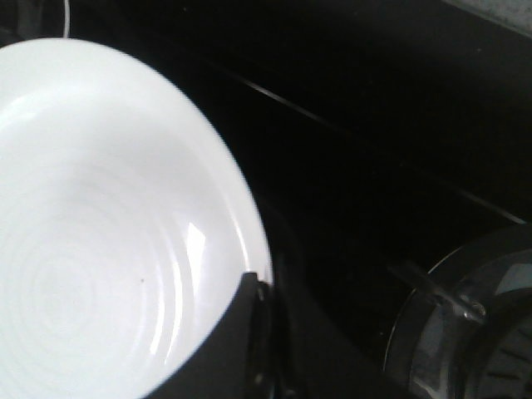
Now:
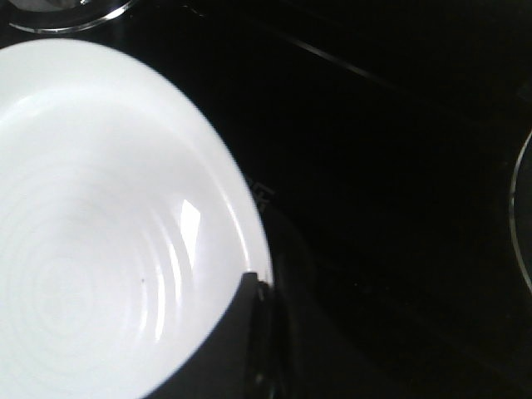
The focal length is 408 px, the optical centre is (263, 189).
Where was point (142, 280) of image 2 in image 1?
moved
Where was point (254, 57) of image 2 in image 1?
hidden
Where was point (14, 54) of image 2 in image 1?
moved
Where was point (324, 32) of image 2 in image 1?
hidden
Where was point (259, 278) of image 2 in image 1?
on the gripper
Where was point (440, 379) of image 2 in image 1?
out of view
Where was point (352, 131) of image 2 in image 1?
hidden
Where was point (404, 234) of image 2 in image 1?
out of view
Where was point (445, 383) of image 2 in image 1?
out of view
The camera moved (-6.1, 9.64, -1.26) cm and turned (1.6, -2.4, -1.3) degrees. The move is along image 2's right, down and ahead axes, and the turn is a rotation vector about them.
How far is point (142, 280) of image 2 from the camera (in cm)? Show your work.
Match in image 1: it moved, so can't triangulate
Depth ≈ 14.3 cm
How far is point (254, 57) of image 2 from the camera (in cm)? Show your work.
Match in image 1: hidden, so can't triangulate
Depth ≈ 25.7 cm
